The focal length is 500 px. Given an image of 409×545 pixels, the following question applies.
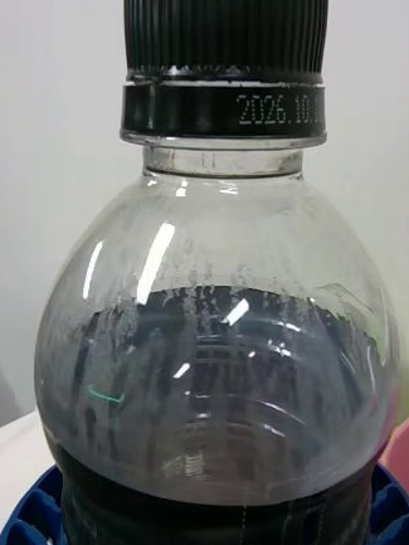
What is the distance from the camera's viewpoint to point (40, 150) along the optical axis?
87.5cm

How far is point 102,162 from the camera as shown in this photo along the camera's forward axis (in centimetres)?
75.0

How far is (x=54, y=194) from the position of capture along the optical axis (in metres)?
0.886

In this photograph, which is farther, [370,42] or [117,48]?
[117,48]

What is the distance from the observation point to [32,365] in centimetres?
127.0

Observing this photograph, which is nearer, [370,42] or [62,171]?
[370,42]

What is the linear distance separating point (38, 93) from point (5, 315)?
664mm

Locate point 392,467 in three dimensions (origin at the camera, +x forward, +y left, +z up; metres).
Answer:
(0.299, -0.117, -0.122)

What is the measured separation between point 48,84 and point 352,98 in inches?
20.89

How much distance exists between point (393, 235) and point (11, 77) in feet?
2.344

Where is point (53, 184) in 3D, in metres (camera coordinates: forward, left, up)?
(0.879, 0.264, 0.154)

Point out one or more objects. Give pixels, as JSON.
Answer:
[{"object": "bottle", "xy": [217, 397]}]

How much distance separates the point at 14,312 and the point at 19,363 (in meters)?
0.173

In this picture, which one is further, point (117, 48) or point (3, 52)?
point (3, 52)

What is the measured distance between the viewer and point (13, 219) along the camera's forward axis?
105.4 cm

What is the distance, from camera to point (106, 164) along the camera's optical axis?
746mm

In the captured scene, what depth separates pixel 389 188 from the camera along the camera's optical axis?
0.441 metres

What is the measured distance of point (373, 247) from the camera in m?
0.466
